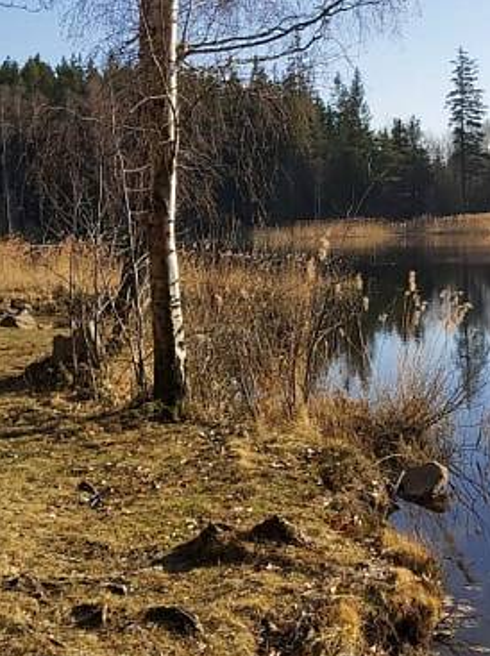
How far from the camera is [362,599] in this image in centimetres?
476

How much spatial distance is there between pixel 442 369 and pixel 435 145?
2366 inches

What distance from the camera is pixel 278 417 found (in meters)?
8.34

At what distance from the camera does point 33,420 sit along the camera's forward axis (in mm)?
7671

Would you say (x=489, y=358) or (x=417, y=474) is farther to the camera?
(x=489, y=358)

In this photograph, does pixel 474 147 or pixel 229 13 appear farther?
pixel 474 147

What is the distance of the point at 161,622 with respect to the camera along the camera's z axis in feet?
13.4

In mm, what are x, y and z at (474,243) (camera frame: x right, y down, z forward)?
(11303, -4131, 47757)

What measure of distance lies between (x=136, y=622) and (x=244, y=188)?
5544 millimetres

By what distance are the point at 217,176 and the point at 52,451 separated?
2691 millimetres

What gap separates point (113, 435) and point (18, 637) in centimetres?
344

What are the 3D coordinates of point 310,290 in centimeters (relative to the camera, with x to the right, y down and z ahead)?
(60, -34, 903)

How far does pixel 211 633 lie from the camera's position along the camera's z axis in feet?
13.3

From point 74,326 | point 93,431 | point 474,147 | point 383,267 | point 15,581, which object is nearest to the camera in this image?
point 15,581

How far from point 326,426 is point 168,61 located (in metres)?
3.54

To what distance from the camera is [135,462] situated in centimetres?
663

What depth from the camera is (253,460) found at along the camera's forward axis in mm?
6850

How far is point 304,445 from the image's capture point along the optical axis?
24.9ft

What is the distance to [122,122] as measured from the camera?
24.7ft

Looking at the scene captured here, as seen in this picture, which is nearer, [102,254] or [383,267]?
[102,254]

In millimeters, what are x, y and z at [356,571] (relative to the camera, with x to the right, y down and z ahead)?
(575, 1240, 5082)

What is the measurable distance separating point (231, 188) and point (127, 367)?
2.17 m

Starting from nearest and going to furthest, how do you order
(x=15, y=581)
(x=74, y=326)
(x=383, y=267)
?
(x=15, y=581), (x=74, y=326), (x=383, y=267)
